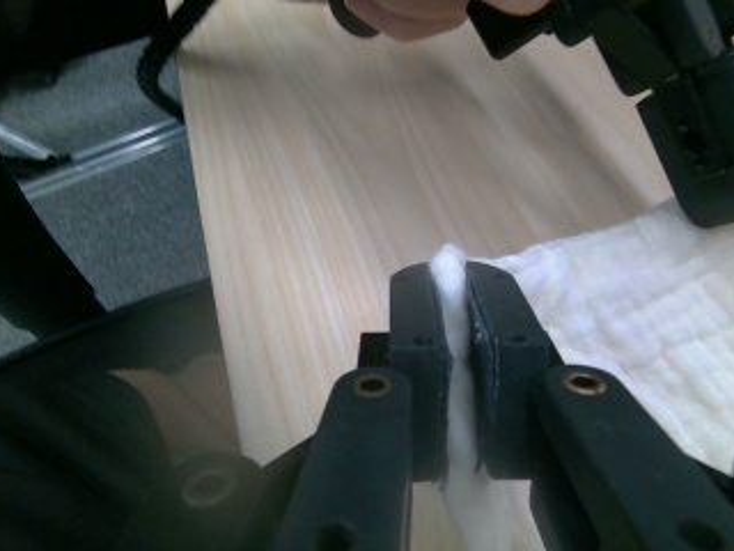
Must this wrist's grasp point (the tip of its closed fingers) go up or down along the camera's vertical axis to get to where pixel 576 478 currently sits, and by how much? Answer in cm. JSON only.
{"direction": "down", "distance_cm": 1.7}

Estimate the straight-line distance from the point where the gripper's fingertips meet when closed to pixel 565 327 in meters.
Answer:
0.042

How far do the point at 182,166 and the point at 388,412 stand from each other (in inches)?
48.76

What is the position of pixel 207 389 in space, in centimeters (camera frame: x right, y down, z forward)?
(-8.1, 5.9, 26.3)

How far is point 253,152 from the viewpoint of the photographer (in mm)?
212

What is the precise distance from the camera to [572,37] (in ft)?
0.398

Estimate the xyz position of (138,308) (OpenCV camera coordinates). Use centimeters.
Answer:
(-16.4, 2.4, 37.3)

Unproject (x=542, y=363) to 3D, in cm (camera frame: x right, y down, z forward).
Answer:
(2.6, 1.3, 7.2)

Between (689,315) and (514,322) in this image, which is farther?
(689,315)

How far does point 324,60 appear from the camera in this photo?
232 mm

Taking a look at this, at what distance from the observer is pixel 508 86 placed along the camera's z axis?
201 mm

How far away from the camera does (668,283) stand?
12.5cm

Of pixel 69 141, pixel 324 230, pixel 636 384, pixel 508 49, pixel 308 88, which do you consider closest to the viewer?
pixel 636 384

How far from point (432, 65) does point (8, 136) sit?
139.4 cm

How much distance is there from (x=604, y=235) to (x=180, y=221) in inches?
42.15

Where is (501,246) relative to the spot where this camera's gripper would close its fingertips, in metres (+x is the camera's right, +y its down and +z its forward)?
(0.028, -0.016, 0.053)

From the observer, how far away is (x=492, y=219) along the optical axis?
0.561ft

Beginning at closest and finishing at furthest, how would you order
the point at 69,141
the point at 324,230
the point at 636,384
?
1. the point at 636,384
2. the point at 324,230
3. the point at 69,141

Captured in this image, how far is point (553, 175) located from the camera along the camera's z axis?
17.5cm

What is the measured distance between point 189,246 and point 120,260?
153mm

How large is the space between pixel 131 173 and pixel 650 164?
4.104 ft

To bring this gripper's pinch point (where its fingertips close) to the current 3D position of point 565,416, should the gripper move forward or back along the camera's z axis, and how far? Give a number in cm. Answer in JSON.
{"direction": "back", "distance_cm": 5.2}

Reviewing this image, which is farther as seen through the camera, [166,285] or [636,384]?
[166,285]

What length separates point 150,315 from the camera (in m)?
0.368

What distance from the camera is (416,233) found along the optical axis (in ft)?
0.574

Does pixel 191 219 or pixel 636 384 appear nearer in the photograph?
pixel 636 384

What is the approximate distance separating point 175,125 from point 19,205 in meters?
1.029
